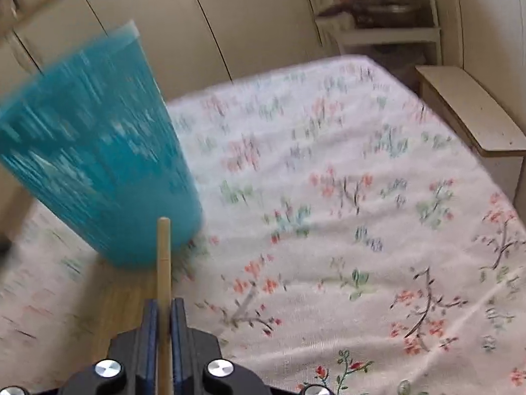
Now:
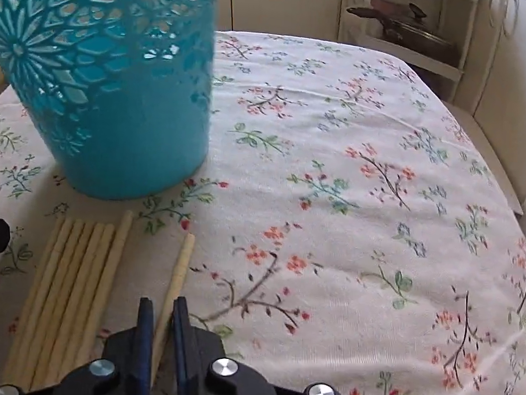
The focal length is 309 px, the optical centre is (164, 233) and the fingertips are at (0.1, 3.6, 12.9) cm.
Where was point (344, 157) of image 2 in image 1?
[307, 186]
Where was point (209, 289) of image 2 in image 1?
[210, 317]
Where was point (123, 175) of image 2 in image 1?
[140, 254]
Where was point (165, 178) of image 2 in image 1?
[171, 247]
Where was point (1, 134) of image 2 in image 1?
[49, 232]
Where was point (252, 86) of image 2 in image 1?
[231, 143]
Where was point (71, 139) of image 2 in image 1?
[101, 240]
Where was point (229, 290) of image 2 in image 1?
[223, 315]
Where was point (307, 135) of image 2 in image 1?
[276, 176]
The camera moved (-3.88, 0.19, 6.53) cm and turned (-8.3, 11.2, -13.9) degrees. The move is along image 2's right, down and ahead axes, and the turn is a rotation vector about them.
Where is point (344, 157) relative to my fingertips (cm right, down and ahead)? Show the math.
In image 1: (307, 186)
Lens distortion: too large to triangulate
Depth ≈ 17.3 cm
Right of the camera ≈ 11.8 cm
Down from the camera ≈ -5.0 cm
Offset = (right, down, depth) - fingertips = (11.8, -5.0, 17.3) - (0.1, 3.6, 12.9) = (11.7, -8.6, 4.4) cm
Between the fingers? no
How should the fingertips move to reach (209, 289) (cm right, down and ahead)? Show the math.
In image 1: (210, 317)
Lens distortion: small
With the camera's turn undone = (210, 317) rotated by (8.3, -11.2, 13.9) degrees = (134, 272)
Parallax in x = 134 - 209 = -75 px
Pixels from centre = 134 - 164 = -30 px
Depth = (focal length * move right - pixels from centre * move ahead) / parallax = (309 * (-3.88) - (-30) * 6.53) / (-75) = (-1198.92 - (-195.9)) / (-75) = -1003.02 / (-75) = 13.4 cm
Right of the camera = (x - centre x) * depth / focal length = (209 - 164) * 13.4 / 309 = 2.0 cm
Down from the camera = (y - centre y) * depth / focal length = (289 - 233) * 13.4 / 309 = 2.4 cm
Offset = (right, down, depth) - fingertips = (2.0, 2.4, 13.4) - (0.1, 3.6, 12.9) = (1.9, -1.2, 0.5) cm
Between the fingers? maybe
